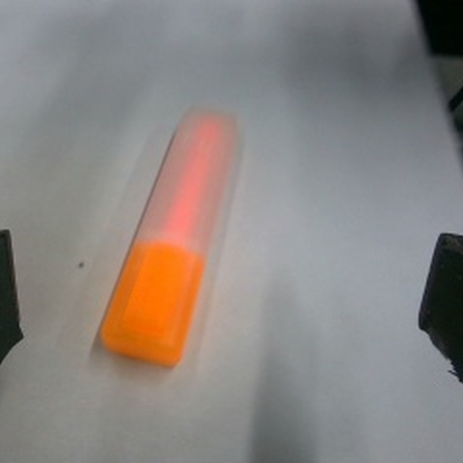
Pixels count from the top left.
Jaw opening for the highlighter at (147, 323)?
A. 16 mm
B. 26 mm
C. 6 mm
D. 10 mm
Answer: B
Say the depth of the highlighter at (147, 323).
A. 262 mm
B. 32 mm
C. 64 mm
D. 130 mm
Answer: D
